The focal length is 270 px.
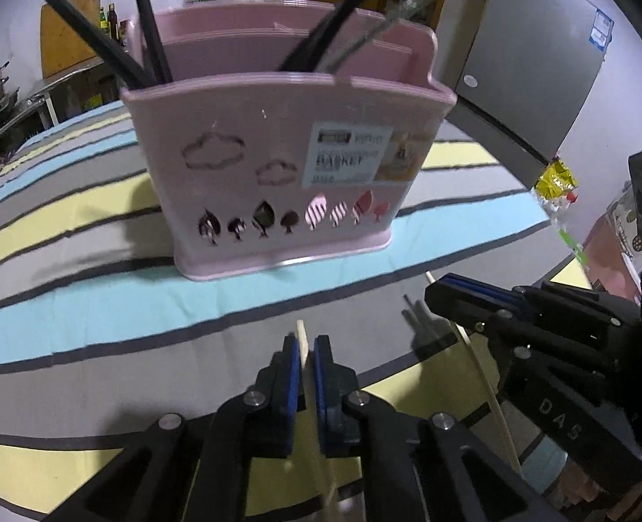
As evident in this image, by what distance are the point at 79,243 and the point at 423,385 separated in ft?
0.804

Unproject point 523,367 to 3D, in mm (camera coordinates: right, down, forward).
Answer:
(69, 34, 69)

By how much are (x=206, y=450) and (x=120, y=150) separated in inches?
10.98

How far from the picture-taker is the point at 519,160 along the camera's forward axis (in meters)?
0.821

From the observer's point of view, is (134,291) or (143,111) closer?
(143,111)

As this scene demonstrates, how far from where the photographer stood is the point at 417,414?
0.401 ft

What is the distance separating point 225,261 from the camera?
14.6 centimetres

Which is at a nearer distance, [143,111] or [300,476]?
[143,111]

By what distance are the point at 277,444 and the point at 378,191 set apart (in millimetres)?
126

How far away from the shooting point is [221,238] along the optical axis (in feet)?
0.439

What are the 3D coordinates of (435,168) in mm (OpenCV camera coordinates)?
(119, -96, 256)

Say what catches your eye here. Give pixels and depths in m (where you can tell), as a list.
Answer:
- pale wooden chopstick (302, 333)
- grey fridge (531, 56)
- pink utensil basket (264, 168): 0.108 m

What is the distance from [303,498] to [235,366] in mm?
74

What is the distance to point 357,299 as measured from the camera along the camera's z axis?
15.6cm

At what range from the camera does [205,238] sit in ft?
0.427

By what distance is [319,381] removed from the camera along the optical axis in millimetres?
87

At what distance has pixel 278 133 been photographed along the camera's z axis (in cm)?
9.5

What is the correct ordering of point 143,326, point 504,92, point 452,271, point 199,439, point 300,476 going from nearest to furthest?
point 199,439 → point 300,476 → point 143,326 → point 452,271 → point 504,92
